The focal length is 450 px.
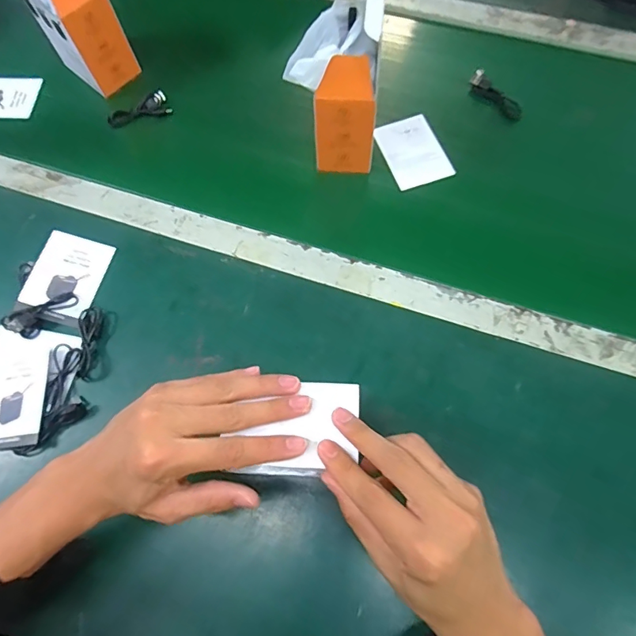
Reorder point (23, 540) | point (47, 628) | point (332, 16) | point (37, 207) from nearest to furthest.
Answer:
point (23, 540) → point (47, 628) → point (332, 16) → point (37, 207)

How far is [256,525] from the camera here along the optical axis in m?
0.40

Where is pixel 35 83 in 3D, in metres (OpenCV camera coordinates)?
(-0.378, -0.314, 0.602)

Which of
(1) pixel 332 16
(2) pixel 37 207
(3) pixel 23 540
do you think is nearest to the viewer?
(3) pixel 23 540

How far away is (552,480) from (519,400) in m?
0.07

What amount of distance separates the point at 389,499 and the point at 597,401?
0.28 meters

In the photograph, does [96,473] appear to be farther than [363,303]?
No

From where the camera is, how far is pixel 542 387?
0.44m

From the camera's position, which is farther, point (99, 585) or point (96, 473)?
point (99, 585)

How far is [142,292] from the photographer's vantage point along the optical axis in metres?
0.48

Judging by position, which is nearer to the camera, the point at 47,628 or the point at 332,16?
the point at 47,628

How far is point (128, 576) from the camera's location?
0.39 meters

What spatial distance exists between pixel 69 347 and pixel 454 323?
1.291 ft

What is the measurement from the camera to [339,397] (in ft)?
1.06

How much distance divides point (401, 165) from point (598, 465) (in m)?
0.38

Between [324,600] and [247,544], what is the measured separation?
7.9 centimetres

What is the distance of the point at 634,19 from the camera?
0.60 meters

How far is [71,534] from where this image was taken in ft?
1.03

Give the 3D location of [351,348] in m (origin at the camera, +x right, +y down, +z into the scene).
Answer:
(0.034, 0.031, 0.456)

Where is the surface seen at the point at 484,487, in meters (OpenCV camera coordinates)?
(0.153, 0.155, 0.411)

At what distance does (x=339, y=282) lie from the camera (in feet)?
1.58

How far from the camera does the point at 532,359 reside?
1.466 feet

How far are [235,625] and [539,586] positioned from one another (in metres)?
0.26
